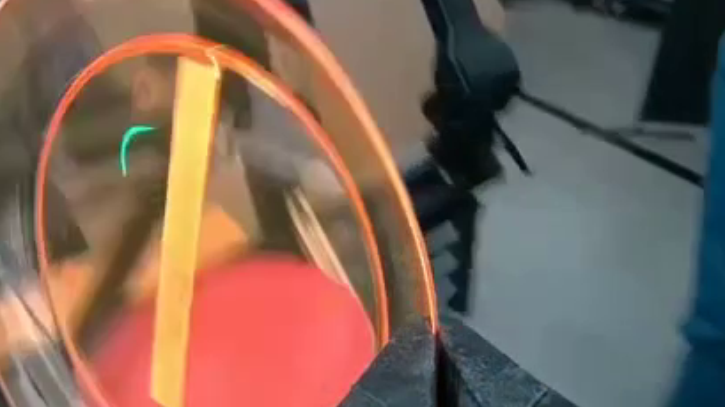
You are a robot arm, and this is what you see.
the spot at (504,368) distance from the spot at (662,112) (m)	2.3
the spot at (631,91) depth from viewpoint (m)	2.4
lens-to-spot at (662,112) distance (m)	2.1
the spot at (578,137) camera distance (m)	2.1
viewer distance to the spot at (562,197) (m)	1.8
